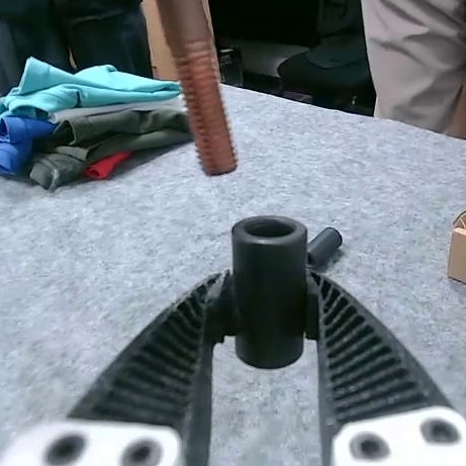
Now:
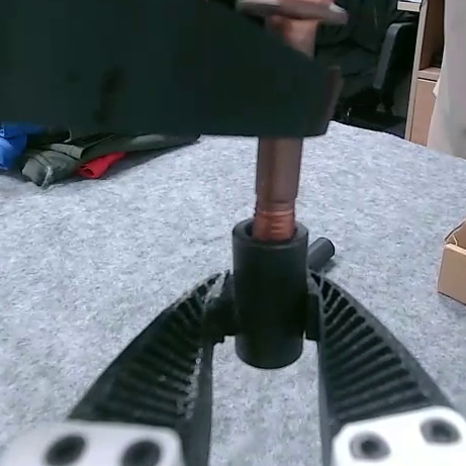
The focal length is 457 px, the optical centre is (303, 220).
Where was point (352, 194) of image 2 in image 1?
[358, 182]
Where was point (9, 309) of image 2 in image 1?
[23, 313]
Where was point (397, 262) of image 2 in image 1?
[406, 248]
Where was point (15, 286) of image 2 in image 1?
[28, 289]
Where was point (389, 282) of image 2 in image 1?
[398, 269]
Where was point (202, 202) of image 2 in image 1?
[208, 198]
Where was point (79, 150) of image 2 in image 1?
[84, 151]
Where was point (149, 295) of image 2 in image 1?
[159, 293]
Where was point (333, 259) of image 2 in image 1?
[340, 249]
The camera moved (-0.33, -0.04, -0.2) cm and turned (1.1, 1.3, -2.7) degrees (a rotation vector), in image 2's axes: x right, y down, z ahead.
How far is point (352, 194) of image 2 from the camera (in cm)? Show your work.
In image 1: (358, 182)
Lens distortion: small
Corrected for the turn = (358, 182) rotated by (-1.1, -1.3, 2.7) degrees = (349, 193)
Shift in x = 349 - 352 = -3 px, too small to triangulate
Depth ≈ 43.3 cm
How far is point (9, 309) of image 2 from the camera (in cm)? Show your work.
In image 1: (23, 313)
Lens distortion: small
Corrected for the turn = (23, 313) rotated by (-1.1, -1.3, 2.7) degrees = (3, 310)
Shift in x = 3 - 9 = -6 px, too small to triangulate
Depth ≈ 32.0 cm
